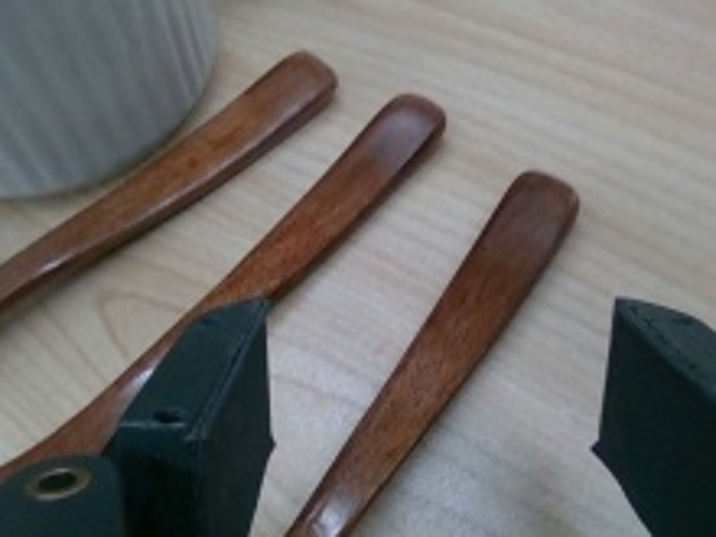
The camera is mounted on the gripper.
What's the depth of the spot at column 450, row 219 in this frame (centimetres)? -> The spot at column 450, row 219 sits about 16.0 centimetres away.
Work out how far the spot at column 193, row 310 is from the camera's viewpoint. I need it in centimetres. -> Estimated at 14.3 centimetres.
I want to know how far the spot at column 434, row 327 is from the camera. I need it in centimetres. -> It's about 14.0 centimetres away.
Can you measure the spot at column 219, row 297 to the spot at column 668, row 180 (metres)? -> My estimate is 0.105 metres.
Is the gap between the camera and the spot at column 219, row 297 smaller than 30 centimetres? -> Yes.
